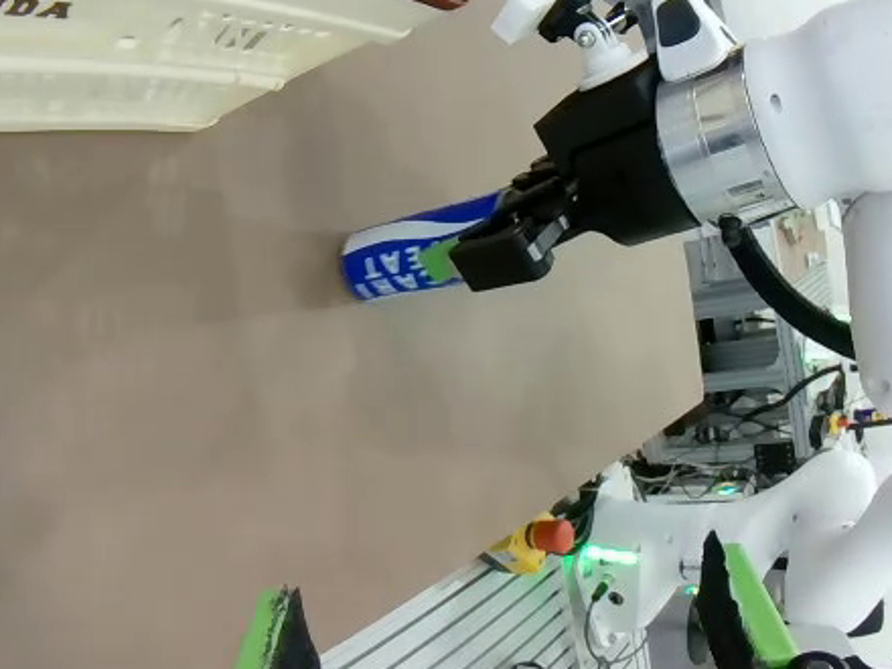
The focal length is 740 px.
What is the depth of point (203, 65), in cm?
31.0
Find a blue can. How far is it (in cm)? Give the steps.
Pixel: (404, 256)
Opposite edges: (419, 213), (440, 287)
Size in pixels = √((440 - 419)² + (287 - 213)²) = 77 px
Actual size ≈ 5.1 cm
Depth = focal length · actual size / size in pixels = 740 · 5.1 / 77 = 49.0 cm
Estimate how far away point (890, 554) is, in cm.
67.8
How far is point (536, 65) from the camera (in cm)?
76.8
